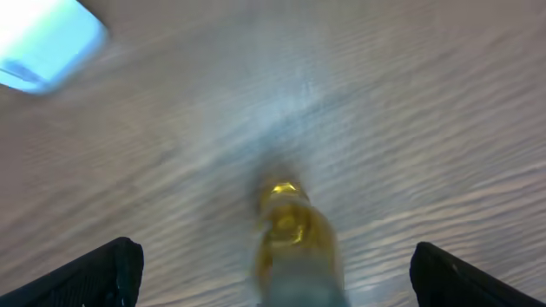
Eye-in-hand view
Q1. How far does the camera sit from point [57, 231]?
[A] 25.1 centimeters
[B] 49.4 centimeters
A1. A

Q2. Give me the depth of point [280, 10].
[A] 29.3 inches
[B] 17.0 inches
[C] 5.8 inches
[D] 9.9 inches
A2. D

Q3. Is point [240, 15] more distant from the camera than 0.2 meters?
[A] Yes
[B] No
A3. A

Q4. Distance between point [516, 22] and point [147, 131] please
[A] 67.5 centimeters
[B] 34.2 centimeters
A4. B

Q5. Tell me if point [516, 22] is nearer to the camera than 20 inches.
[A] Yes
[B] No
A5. A

